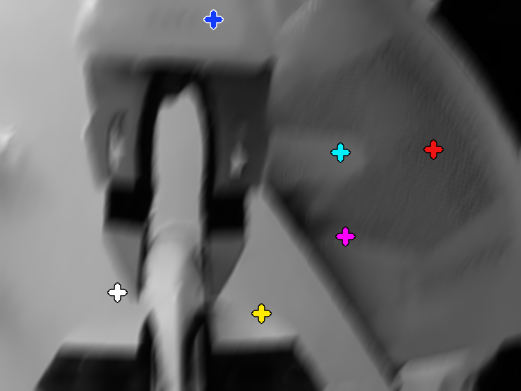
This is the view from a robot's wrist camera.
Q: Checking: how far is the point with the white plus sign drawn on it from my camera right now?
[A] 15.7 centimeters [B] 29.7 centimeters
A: B
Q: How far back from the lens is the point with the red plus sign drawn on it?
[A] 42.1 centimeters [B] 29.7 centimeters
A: B
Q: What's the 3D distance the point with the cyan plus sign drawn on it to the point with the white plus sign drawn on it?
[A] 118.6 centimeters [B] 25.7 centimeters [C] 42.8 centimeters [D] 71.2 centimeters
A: B
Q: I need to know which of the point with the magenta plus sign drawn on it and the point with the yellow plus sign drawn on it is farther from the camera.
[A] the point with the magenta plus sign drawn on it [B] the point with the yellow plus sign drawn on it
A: A
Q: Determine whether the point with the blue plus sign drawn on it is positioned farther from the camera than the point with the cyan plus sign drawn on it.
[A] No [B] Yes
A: A
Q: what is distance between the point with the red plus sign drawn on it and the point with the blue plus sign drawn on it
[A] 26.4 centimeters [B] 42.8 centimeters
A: A
